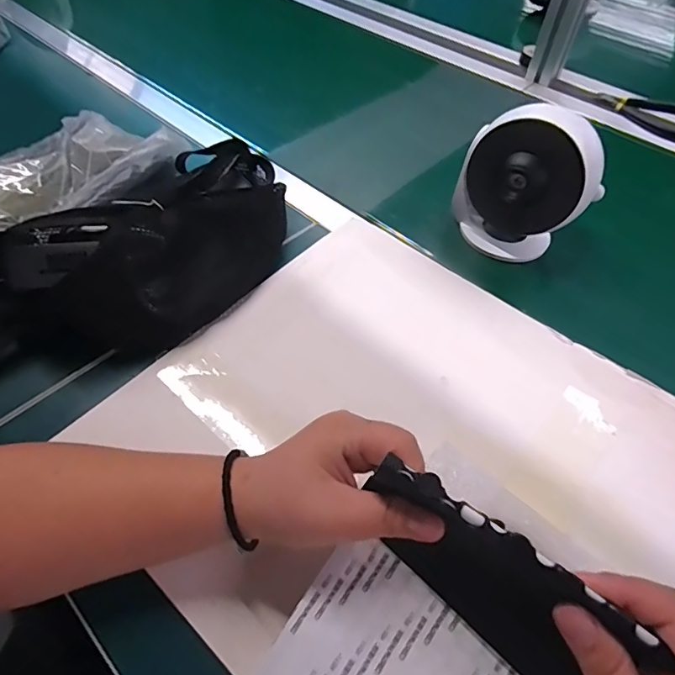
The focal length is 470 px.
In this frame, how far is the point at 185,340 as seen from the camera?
0.392 meters

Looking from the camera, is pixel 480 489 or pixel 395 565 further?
pixel 480 489

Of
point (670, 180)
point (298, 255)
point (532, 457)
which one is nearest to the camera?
point (532, 457)

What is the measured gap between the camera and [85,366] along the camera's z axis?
0.375 meters

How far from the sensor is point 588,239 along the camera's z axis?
2.330ft

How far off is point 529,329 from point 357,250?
0.175m

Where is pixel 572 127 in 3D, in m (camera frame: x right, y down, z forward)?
(0.207, -0.186, 0.410)

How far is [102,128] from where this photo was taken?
0.521 meters

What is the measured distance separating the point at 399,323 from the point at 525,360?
110 mm

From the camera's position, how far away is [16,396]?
0.352 m

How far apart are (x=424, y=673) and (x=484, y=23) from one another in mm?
1702

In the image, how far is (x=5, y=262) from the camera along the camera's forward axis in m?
0.349

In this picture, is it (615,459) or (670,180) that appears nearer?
(615,459)

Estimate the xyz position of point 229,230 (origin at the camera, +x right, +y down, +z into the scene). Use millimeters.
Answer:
(-101, -100, 430)

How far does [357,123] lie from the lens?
62.1 cm

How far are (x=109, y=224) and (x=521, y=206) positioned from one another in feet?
1.173

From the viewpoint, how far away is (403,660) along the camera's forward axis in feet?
0.774

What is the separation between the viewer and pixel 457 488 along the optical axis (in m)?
0.290

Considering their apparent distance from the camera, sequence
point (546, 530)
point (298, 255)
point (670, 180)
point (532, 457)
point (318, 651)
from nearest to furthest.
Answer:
1. point (318, 651)
2. point (546, 530)
3. point (532, 457)
4. point (298, 255)
5. point (670, 180)

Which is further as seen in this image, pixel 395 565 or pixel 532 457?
pixel 532 457

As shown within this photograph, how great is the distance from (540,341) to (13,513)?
39.3cm

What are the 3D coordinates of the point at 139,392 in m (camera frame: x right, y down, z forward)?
(-0.153, 0.042, 0.362)

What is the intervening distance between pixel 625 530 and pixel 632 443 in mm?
67
